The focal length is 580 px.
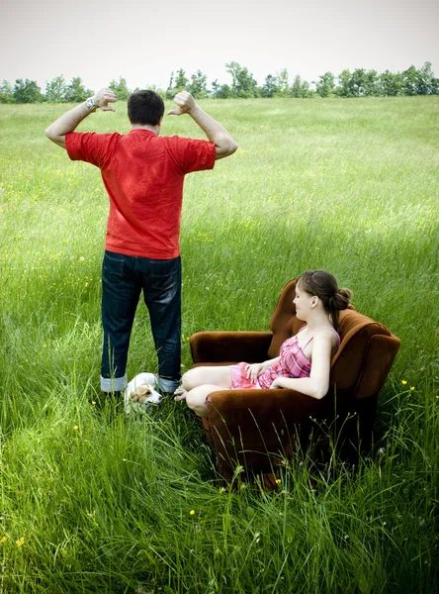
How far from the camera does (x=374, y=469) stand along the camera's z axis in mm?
2668

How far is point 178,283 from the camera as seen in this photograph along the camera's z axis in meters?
3.39

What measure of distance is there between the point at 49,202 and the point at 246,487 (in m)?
7.02

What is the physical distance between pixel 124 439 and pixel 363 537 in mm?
1189

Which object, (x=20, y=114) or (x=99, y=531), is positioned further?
(x=20, y=114)

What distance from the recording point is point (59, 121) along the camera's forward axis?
309cm

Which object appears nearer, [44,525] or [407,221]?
[44,525]

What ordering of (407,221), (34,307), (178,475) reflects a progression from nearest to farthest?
1. (178,475)
2. (34,307)
3. (407,221)

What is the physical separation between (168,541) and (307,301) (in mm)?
1347

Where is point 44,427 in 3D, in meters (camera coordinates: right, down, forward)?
(-0.91, 0.68, 3.02)

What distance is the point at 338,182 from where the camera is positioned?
10.7 meters

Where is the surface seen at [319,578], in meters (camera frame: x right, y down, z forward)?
(0.39, 1.10, 2.26)

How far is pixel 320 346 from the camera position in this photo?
2885 millimetres

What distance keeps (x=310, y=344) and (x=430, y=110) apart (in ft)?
69.0

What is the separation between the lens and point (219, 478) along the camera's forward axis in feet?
9.79

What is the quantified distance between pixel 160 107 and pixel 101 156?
416 mm

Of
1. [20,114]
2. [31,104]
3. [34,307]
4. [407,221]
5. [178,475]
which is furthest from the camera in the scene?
[31,104]

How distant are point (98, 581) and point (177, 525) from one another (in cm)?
38

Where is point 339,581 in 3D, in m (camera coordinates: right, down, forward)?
(0.46, 1.09, 2.21)

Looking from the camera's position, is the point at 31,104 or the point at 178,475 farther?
the point at 31,104

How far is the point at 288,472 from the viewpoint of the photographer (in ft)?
8.87

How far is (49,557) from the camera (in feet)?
7.64

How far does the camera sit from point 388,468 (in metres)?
2.76
